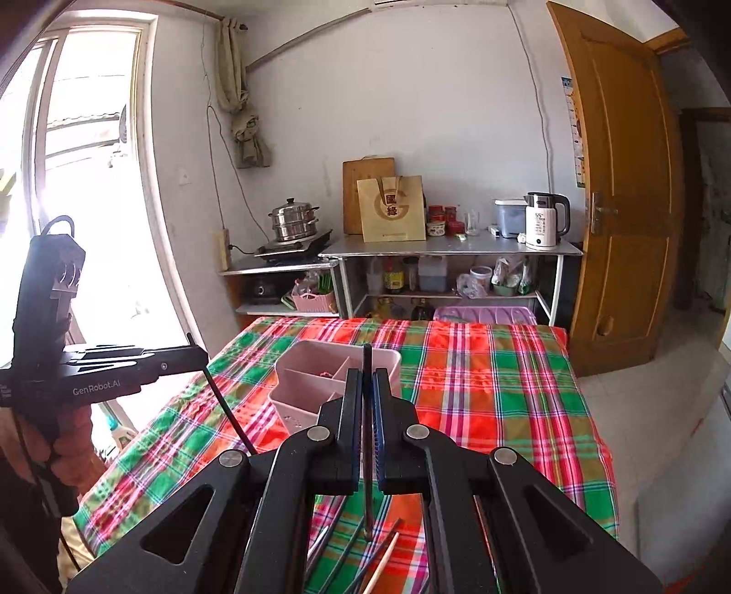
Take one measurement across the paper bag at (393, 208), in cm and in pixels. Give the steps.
True size ≈ 30.8 cm
Edge pixels: (360, 210), (424, 207)
Apparent size = √((424 − 360)² + (210 − 207)²) = 64 px
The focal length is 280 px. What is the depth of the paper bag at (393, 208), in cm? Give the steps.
Distance from the camera = focal length × true size / apparent size = 280 × 30.8 / 64 = 134.8 cm
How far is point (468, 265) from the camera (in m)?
1.53
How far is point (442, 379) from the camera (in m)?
0.47
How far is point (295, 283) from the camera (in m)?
1.49
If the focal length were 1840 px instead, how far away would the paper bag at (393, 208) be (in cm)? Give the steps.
Distance from the camera = focal length × true size / apparent size = 1840 × 30.8 / 64 = 885.5 cm
